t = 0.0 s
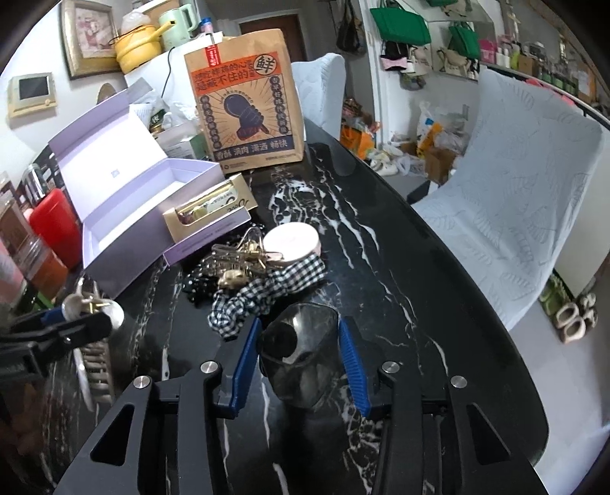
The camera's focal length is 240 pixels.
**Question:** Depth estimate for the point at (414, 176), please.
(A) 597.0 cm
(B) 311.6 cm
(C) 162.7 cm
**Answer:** C

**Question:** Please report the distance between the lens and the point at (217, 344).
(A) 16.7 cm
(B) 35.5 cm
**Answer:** A

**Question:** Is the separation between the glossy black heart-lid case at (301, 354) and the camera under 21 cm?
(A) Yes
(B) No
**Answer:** A

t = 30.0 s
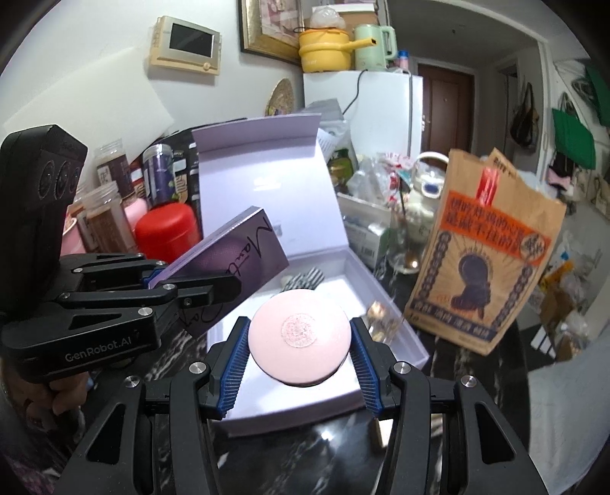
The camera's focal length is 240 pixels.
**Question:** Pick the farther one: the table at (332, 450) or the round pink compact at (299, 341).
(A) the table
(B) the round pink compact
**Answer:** A

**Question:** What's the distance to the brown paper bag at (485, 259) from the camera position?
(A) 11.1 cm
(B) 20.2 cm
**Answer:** B

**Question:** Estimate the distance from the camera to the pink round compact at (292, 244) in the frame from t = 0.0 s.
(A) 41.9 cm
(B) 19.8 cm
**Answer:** B

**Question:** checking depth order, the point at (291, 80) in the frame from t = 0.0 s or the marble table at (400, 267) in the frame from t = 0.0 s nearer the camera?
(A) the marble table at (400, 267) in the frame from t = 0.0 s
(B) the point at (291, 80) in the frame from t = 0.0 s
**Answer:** A

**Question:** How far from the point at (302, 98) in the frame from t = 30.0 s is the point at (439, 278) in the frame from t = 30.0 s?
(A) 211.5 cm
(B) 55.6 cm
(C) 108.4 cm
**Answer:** C

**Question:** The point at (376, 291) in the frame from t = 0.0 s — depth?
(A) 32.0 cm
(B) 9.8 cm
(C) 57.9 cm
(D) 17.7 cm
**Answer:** D

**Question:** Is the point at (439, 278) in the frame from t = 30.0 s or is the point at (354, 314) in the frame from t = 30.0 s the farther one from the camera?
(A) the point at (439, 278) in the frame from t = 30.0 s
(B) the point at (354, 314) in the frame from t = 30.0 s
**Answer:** B

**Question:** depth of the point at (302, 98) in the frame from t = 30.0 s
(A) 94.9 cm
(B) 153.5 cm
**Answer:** A

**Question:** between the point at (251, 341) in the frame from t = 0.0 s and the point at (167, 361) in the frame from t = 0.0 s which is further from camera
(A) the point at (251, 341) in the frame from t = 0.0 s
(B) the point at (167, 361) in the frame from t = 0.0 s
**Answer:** B

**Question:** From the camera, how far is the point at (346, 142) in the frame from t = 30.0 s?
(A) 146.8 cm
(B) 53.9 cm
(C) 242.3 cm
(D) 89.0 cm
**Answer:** B

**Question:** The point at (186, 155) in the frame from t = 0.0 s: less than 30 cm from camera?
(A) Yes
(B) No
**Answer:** B

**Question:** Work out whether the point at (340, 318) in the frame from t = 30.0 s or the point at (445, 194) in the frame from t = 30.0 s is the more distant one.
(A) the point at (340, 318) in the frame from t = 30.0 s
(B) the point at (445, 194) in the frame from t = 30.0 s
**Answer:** B

